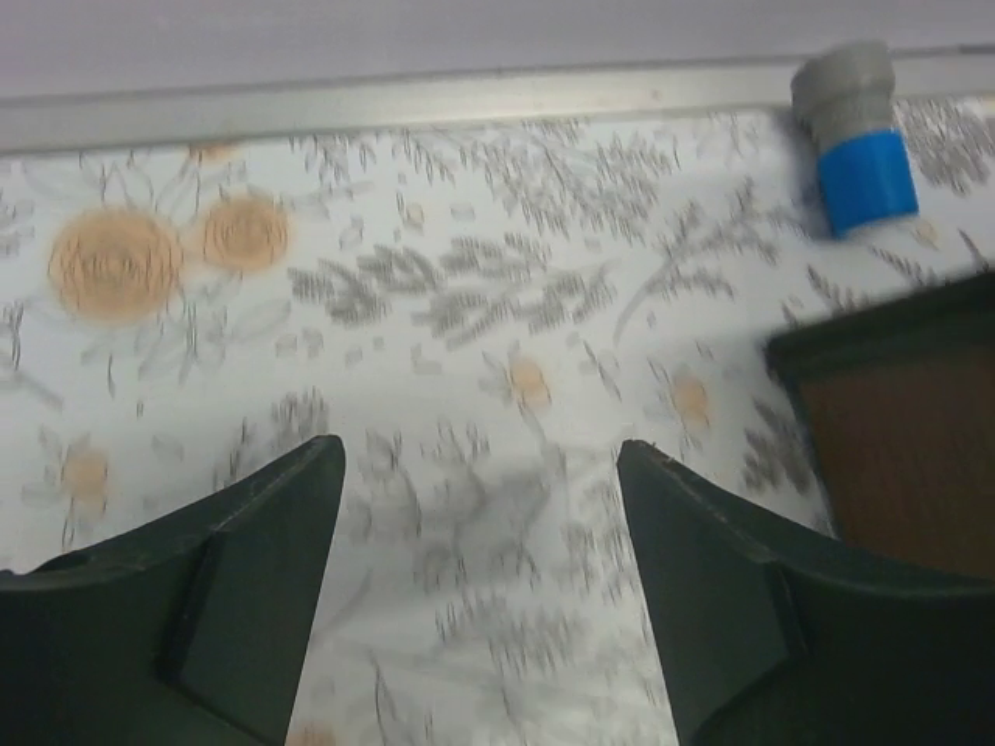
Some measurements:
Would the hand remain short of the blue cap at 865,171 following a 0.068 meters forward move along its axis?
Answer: yes
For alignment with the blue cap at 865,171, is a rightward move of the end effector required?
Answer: yes
